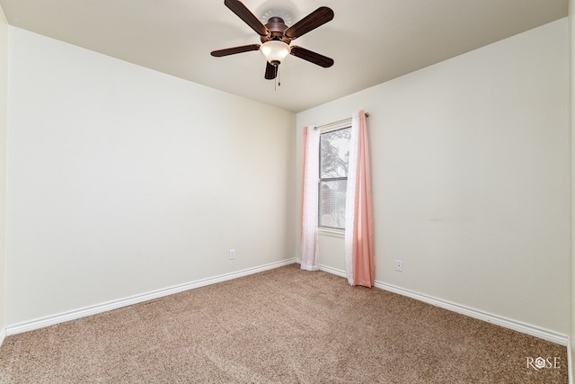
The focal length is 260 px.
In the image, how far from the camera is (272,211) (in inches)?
154

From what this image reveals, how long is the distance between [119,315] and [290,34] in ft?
9.17

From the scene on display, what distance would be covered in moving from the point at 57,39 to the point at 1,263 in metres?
1.90

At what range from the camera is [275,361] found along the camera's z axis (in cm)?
176

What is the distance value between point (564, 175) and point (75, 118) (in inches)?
160

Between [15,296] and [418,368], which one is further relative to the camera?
[15,296]

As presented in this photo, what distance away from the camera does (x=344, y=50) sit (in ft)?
7.93

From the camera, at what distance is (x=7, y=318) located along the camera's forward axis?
2.05m

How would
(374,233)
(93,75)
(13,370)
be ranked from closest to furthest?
(13,370), (93,75), (374,233)

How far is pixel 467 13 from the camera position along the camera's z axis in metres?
1.91

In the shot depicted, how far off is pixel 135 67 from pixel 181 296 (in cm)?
247

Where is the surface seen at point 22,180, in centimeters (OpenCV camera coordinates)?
(-217, -10, 212)

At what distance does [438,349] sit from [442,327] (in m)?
0.36

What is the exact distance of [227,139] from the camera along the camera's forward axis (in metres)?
3.40

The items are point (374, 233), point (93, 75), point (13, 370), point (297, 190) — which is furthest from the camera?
point (297, 190)

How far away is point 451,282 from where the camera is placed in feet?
8.29

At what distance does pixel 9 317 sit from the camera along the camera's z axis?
2059 mm

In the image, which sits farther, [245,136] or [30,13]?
[245,136]

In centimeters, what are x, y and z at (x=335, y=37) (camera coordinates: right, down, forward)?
(41, -132, 221)

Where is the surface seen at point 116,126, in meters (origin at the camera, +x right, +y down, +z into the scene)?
(-1.69, -0.65, 2.56)

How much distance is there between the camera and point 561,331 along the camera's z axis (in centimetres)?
194

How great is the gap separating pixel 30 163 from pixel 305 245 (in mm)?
3109

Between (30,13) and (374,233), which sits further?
(374,233)
